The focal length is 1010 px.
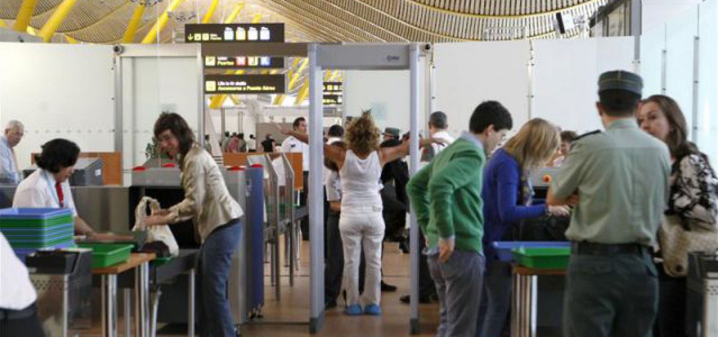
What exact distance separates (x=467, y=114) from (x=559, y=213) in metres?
6.62

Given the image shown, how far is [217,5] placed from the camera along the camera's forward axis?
39125 mm

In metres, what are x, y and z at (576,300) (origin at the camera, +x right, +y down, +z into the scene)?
(0.78, 0.47, 3.62)

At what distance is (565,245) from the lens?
16.3 feet

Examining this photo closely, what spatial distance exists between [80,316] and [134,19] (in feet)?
98.1

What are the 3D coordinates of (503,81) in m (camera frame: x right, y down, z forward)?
(1.67, -1.01, 11.71)

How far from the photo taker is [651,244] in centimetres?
359

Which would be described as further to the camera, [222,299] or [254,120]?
[254,120]

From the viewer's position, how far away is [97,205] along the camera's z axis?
289 inches

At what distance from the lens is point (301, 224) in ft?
44.1

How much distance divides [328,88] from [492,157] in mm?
28168

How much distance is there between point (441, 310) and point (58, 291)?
192 centimetres

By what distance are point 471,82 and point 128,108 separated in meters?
3.92

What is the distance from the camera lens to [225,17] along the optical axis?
1740 inches

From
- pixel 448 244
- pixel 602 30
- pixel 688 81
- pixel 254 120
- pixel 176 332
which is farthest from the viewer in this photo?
pixel 254 120

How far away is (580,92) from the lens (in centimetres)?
1162

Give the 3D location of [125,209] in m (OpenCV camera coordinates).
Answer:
(-1.68, 0.29, 7.33)

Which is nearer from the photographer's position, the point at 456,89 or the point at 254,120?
the point at 456,89

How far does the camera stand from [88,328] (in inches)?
207

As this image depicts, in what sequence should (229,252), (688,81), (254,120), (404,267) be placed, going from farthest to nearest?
(254,120) → (404,267) → (688,81) → (229,252)

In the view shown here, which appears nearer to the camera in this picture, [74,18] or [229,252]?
[229,252]

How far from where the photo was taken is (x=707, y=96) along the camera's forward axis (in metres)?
8.50

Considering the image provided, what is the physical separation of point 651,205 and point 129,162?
8.64 m
